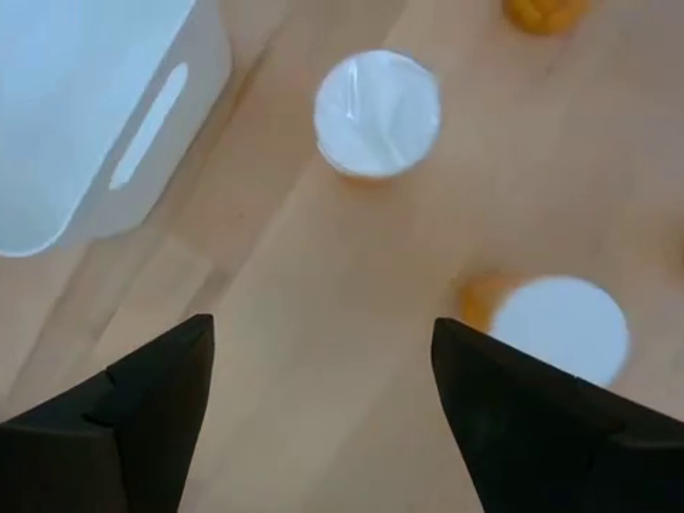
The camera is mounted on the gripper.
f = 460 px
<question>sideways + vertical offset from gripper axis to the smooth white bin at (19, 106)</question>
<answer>That's 15.0 cm to the left and 5.0 cm up.</answer>
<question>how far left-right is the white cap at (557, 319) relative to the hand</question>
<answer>Looks like 8.6 cm to the right.</answer>
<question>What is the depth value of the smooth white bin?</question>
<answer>About 24.2 cm from the camera.</answer>
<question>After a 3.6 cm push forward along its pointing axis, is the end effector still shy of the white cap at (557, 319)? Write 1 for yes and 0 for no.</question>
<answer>1</answer>
